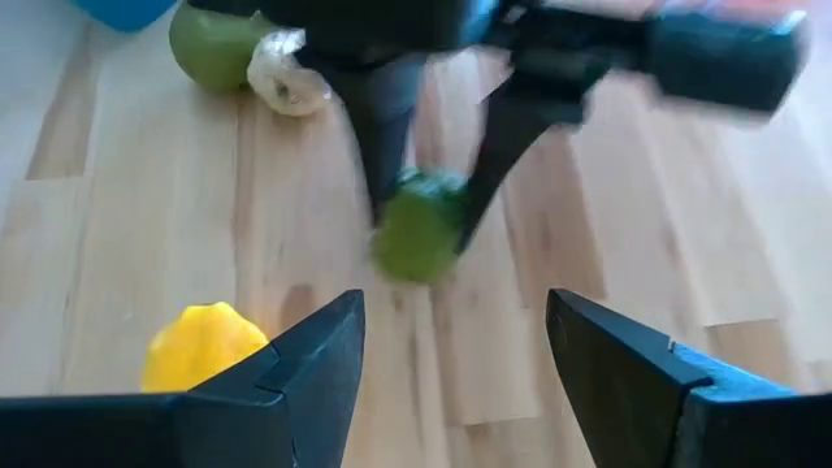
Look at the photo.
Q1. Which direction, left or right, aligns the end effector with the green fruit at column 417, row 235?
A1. Left

